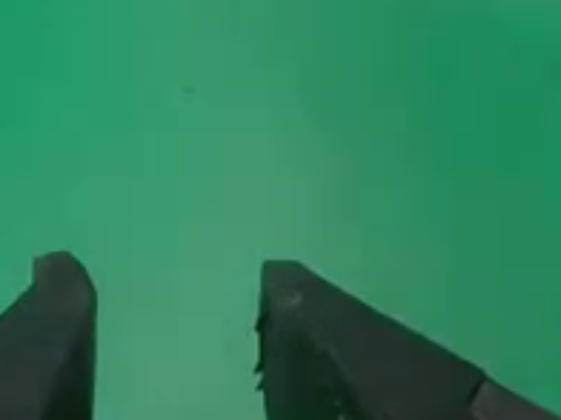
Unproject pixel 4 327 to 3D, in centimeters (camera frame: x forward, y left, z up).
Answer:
(8.4, 2.6, -1.1)

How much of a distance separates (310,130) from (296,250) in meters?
0.028

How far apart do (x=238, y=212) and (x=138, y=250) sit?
0.86 inches

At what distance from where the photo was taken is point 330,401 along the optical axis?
3.35 inches

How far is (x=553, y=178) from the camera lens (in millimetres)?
197

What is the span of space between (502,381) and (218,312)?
52 millimetres

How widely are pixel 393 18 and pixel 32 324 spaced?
147 millimetres

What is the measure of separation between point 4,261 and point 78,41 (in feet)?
0.184

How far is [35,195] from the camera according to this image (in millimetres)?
192

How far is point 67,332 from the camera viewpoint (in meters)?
0.083

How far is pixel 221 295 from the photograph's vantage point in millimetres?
184

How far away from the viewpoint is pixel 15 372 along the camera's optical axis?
0.074 metres

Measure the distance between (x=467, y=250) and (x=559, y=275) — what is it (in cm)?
1.7

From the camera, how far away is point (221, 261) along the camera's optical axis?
0.187m

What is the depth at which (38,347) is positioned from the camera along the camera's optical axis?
8.0 centimetres

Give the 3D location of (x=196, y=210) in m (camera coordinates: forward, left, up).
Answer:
(0.192, 0.018, 0.000)

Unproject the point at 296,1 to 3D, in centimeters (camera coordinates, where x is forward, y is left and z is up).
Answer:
(21.5, -0.3, 4.8)

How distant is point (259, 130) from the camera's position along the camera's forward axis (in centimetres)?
20.1
